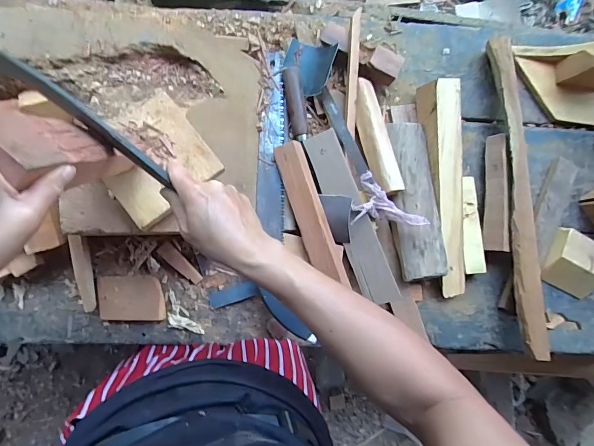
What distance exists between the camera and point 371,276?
65.0cm

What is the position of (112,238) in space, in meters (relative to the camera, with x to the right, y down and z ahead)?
(-0.328, 0.027, 0.630)

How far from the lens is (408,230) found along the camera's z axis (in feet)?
2.21

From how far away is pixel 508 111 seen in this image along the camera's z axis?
0.71m

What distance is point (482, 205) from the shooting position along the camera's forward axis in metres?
0.73

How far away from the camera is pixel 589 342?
2.583ft

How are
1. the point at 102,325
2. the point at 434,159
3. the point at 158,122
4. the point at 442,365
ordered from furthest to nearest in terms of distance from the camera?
the point at 434,159 → the point at 102,325 → the point at 158,122 → the point at 442,365

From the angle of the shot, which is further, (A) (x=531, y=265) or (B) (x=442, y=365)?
(A) (x=531, y=265)

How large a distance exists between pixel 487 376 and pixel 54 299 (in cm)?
129.0

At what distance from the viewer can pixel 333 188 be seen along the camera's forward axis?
0.66m

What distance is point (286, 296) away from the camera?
0.34m

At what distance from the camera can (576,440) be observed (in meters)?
1.44

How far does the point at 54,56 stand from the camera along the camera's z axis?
1.608 ft

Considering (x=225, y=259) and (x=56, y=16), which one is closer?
(x=225, y=259)

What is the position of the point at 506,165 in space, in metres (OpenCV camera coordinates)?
(0.392, -0.110, 0.713)

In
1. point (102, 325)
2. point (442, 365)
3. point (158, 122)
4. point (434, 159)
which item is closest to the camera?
point (442, 365)

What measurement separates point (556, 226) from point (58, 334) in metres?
0.94

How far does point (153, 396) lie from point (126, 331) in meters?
0.33

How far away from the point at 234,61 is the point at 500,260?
62.1 centimetres

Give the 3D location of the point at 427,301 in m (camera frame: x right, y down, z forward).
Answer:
(0.247, 0.148, 0.726)

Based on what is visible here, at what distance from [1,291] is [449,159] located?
82.2 centimetres

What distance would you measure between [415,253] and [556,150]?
0.39 m

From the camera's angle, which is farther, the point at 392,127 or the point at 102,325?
the point at 392,127
